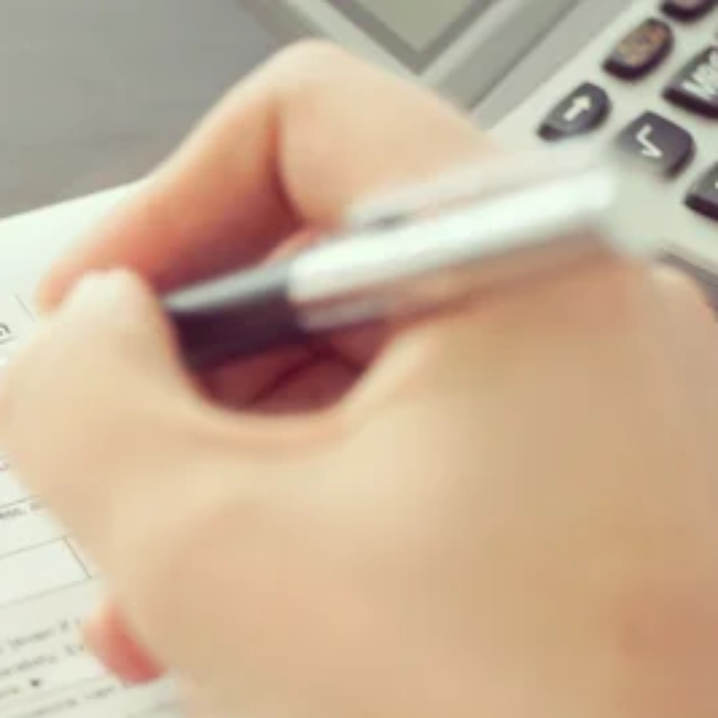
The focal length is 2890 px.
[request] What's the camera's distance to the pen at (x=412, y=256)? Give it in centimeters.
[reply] 42.4 cm.
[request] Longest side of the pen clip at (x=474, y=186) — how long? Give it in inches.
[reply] 1.6 in.
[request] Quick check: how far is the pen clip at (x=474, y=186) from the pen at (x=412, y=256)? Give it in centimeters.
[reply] 1.6 cm.
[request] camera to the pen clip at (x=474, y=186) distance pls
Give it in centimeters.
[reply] 43.0 cm.
